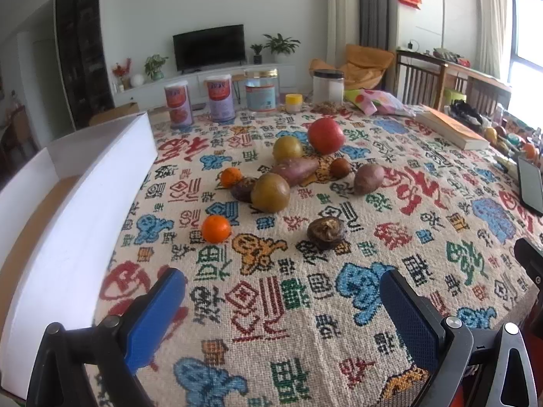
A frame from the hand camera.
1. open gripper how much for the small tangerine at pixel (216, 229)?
About 4 cm
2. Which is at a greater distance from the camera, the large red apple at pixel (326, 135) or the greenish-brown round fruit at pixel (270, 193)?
The large red apple
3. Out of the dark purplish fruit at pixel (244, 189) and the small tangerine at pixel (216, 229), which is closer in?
The small tangerine
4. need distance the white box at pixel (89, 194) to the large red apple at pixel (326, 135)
About 36 cm
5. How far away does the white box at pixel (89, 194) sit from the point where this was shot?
About 21 cm
